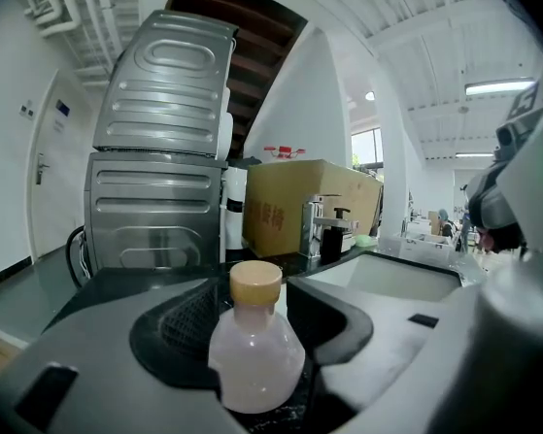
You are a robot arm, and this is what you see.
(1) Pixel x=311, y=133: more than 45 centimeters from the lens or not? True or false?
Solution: True.
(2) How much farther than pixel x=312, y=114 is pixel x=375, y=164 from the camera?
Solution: 355.4 centimeters.
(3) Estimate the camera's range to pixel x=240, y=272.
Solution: 8.2 centimeters.
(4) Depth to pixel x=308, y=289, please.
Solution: 7.7 centimeters.
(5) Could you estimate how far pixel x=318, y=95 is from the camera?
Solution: 100.0 centimeters.
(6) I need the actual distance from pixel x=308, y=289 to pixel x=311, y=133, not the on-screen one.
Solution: 131.5 centimeters.
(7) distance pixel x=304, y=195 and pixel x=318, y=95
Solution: 111.5 centimeters.
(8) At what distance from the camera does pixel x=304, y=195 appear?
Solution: 49.2 centimeters.
